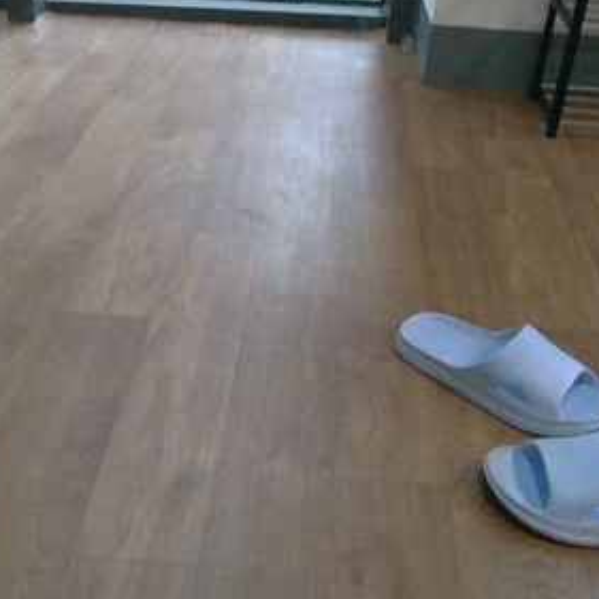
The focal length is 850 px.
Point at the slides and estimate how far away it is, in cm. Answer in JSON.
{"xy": [506, 374], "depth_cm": 81.9}
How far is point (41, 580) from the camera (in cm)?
65.2
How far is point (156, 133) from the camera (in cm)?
136.4
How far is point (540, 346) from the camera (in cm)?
82.6
